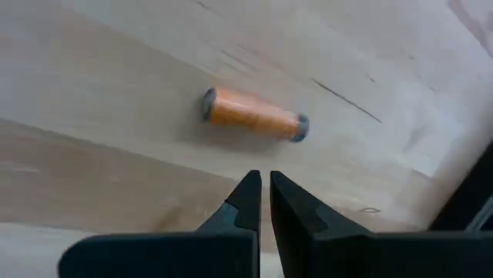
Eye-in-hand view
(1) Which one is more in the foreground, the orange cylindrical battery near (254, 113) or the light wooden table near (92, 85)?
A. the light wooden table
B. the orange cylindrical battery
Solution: A
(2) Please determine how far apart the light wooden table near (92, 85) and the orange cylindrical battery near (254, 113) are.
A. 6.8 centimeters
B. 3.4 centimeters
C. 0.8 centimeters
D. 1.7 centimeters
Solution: A
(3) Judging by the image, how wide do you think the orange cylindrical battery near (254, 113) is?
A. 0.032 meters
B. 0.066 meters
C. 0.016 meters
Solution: C
